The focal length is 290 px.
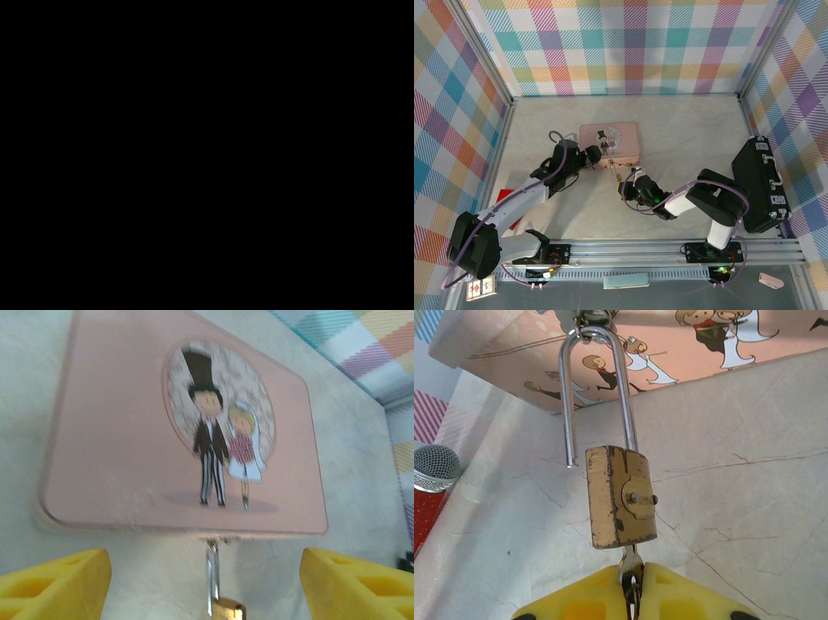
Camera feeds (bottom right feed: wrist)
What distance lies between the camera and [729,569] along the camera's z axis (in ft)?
0.326

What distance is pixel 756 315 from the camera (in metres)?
0.094

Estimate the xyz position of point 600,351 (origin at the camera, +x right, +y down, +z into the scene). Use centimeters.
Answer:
(-0.9, -5.1, 13.2)

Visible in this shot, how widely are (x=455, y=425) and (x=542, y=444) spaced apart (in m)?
0.273

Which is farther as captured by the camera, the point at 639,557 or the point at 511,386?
the point at 511,386

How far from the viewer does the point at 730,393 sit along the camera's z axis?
123mm

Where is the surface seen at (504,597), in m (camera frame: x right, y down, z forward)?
(-0.077, 0.088, 0.192)

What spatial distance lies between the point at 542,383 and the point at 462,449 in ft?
0.781

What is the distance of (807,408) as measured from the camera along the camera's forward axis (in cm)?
9.9

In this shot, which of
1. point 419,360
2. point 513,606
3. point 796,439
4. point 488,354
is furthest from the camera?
point 419,360

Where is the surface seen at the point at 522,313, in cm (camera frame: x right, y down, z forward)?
(-3.9, -6.0, 11.6)

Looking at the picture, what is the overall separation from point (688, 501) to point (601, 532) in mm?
56

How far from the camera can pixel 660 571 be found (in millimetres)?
83

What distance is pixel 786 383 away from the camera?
107 millimetres

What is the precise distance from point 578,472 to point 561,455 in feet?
0.087

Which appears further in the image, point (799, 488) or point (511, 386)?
point (511, 386)

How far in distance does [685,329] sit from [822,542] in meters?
0.084

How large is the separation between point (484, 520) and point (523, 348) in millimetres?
169

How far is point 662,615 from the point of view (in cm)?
6.8

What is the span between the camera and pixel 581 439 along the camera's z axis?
0.189 meters

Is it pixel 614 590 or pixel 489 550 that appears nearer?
pixel 614 590

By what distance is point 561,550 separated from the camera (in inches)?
6.57

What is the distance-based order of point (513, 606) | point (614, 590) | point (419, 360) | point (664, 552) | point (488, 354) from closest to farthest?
point (614, 590), point (664, 552), point (488, 354), point (513, 606), point (419, 360)
